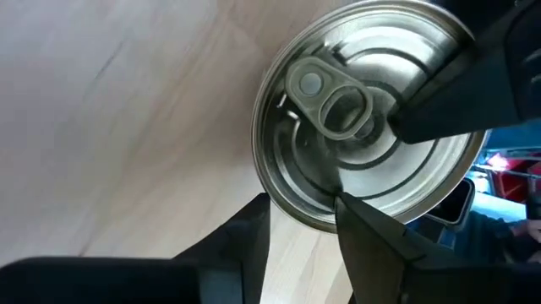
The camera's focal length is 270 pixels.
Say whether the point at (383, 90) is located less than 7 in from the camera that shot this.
yes

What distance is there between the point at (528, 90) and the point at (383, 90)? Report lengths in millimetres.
42 mm

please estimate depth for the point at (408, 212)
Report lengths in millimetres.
118 mm

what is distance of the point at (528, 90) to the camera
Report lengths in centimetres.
8 cm

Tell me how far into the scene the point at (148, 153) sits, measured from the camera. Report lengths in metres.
0.10 m

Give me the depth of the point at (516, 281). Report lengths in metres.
0.04 m

